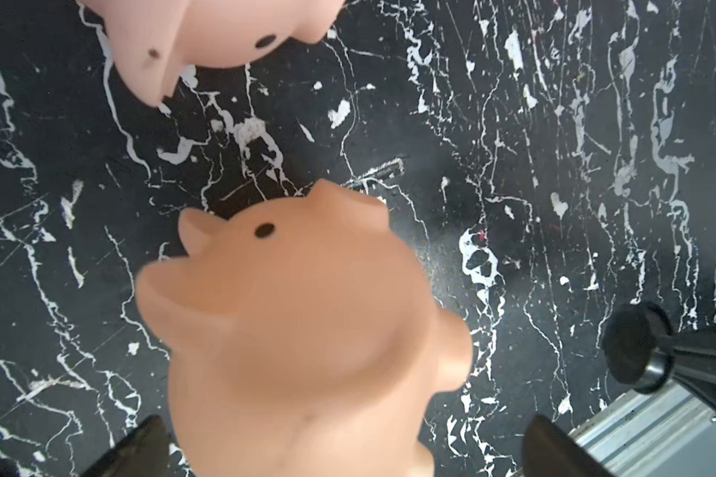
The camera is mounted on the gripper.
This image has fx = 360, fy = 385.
Is the round black plug seen at column 637, row 347 to your left, gripper-wise? (Y/N) N
Is the tan-pink bank seen at column 301, row 358 to your left, gripper-wise? (Y/N) Y
